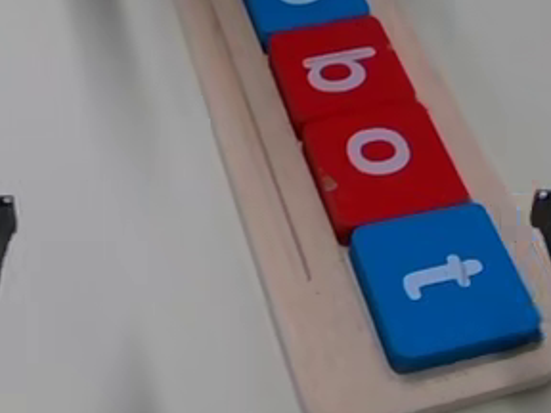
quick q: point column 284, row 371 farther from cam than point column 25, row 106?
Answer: no
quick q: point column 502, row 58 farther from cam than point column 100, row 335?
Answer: yes
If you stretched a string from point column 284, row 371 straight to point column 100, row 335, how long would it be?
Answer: 3.8 centimeters
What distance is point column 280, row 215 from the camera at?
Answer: 16.5 centimeters
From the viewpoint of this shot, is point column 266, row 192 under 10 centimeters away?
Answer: no
